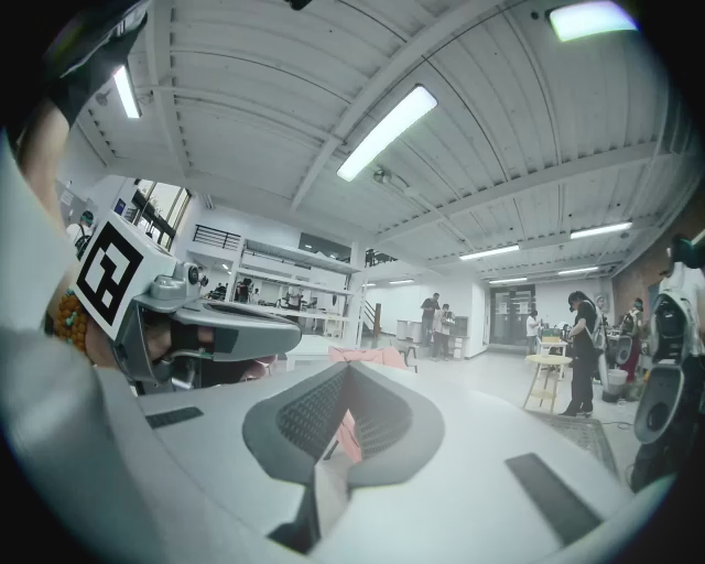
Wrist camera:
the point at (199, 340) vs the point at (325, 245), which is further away the point at (325, 245)
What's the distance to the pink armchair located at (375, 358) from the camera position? 1.26 m
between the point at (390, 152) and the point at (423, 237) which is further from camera the point at (423, 237)
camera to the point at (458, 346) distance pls 4.18 m
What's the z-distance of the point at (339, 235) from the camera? 3.42 m
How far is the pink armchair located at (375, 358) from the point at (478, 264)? 5.07 m
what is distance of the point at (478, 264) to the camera 4.42 m
